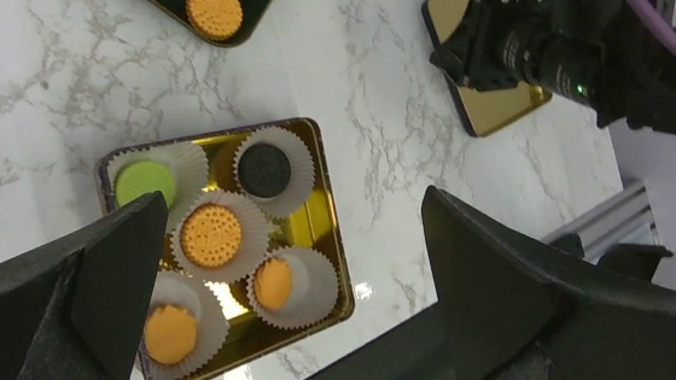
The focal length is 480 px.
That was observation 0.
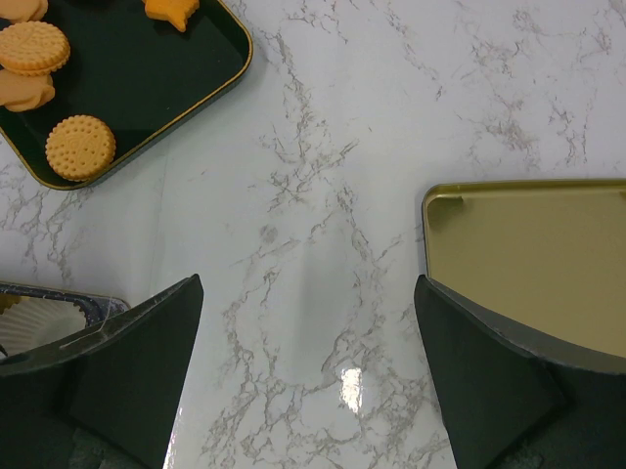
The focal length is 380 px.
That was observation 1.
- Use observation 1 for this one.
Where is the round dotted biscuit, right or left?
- left
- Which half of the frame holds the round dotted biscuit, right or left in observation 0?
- left
